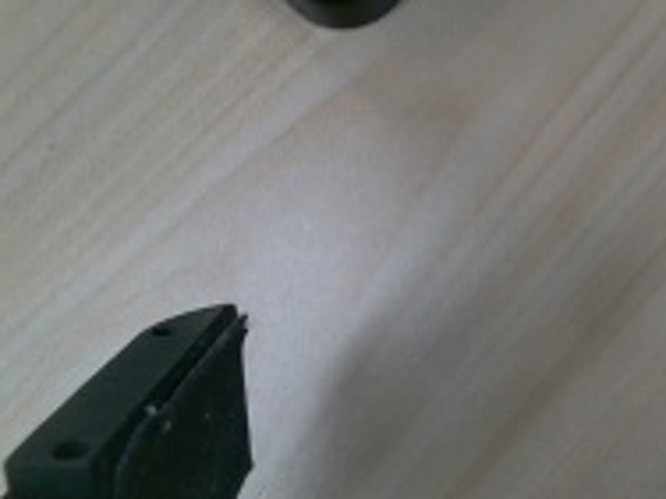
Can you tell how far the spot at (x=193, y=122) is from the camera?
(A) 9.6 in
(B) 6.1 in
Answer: B
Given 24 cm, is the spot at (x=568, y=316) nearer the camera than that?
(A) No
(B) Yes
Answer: B
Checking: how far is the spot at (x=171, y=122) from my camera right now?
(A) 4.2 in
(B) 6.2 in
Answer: B
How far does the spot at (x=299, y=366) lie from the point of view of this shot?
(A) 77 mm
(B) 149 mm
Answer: B
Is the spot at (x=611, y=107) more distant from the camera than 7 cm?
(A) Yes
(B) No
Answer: A
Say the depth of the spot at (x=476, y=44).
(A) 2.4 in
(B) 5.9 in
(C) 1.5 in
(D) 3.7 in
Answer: B
